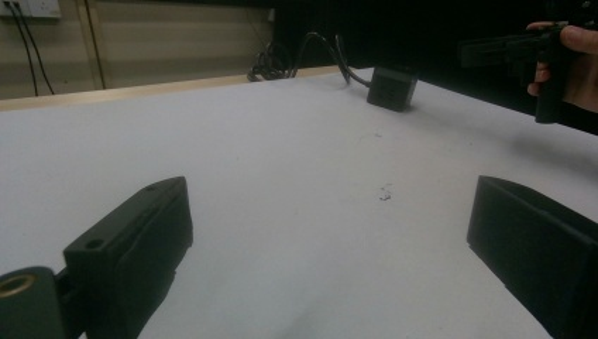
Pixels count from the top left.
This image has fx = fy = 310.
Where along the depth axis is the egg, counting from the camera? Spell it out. No egg in view.
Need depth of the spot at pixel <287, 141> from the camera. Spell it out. Thirty-three centimetres.
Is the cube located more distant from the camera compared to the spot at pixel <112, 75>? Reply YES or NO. NO.
